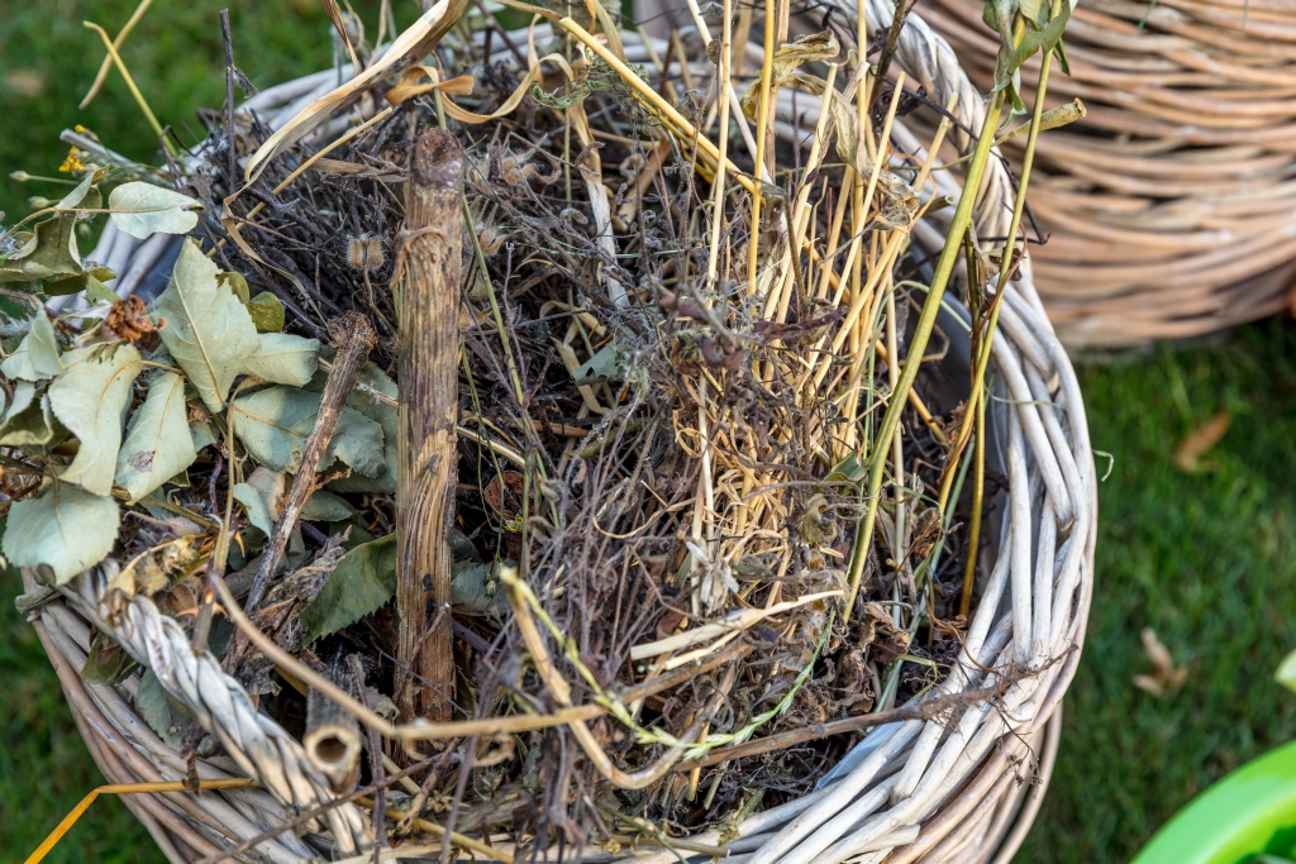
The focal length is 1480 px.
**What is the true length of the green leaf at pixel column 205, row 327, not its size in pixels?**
73mm

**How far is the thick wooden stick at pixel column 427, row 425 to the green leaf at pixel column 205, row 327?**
126mm

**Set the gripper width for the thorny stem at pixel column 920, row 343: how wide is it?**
6mm

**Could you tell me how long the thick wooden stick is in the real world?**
226mm

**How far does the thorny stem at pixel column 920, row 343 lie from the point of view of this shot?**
665mm

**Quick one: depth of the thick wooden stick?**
570mm

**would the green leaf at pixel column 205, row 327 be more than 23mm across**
Yes

